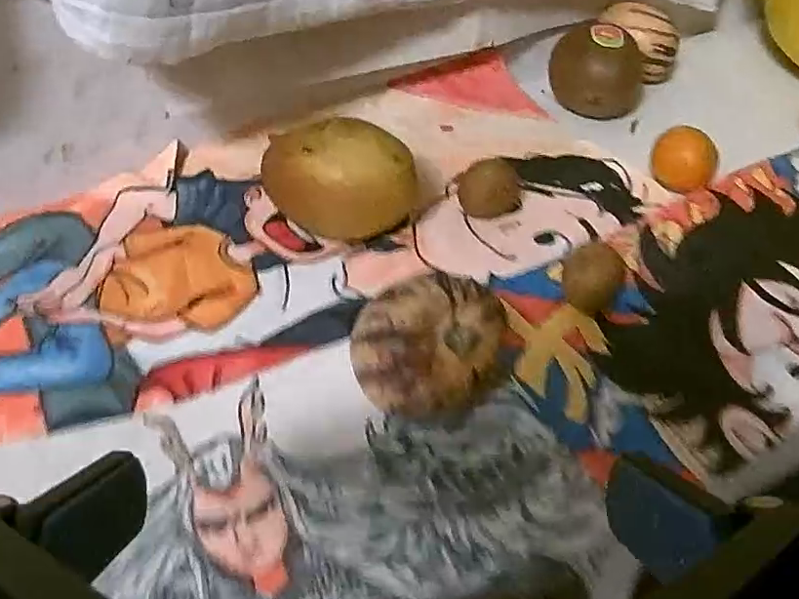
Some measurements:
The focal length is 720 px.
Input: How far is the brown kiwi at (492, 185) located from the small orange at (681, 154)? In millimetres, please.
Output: 97 millimetres
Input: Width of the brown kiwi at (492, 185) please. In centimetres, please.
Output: 3.1 centimetres
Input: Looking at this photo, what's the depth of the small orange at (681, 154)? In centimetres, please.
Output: 32.7 centimetres
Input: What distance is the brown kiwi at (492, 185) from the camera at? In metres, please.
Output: 0.325 metres
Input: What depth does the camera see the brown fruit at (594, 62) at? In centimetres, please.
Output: 37.6 centimetres
